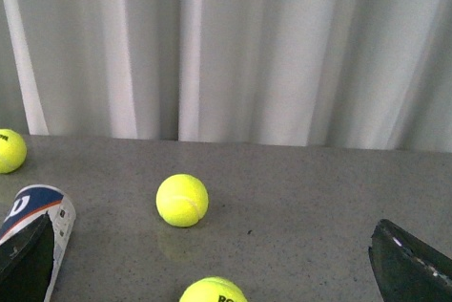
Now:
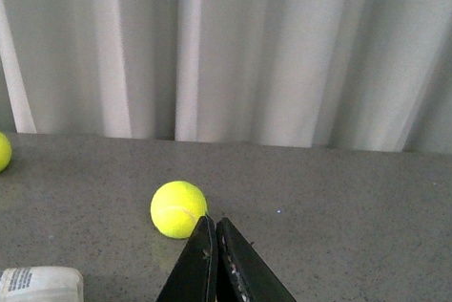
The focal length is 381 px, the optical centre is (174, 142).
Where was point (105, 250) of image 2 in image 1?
[114, 238]
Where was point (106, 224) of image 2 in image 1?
[115, 215]
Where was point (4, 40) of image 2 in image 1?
[20, 47]
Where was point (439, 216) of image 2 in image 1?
[426, 207]
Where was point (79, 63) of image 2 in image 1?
[89, 69]
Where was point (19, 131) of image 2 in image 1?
[32, 133]
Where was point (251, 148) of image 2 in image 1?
[250, 147]
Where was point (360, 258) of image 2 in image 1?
[351, 244]
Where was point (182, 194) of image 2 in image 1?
[186, 185]
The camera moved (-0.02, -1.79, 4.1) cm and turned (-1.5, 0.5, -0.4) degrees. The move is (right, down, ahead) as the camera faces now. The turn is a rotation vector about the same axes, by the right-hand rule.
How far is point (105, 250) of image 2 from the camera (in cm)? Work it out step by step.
Match in image 1: (114, 238)
Lens distortion: small
With the camera's turn undone = (114, 238) rotated by (1.5, -0.5, 0.4) degrees = (110, 227)
Disparity in y = 227 - 250 = -23 px
Pixels from centre = 227 - 142 = 85 px
Depth = (focal length × move down - pixels from centre × move ahead) / disparity = (381 × (-1.79) - 85 × 4.1) / (-23) = (-681.99 - 348.5) / (-23) = -1030.49 / (-23) = 44.8 cm
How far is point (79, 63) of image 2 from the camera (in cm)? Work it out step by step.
Match in image 1: (89, 69)
Lens distortion: small
With the camera's turn undone = (89, 69) rotated by (1.5, -0.5, 0.4) degrees = (86, 58)
Disparity in x = 86 - 79 = 7 px, too small to triangulate
Depth ≈ 62.0 cm
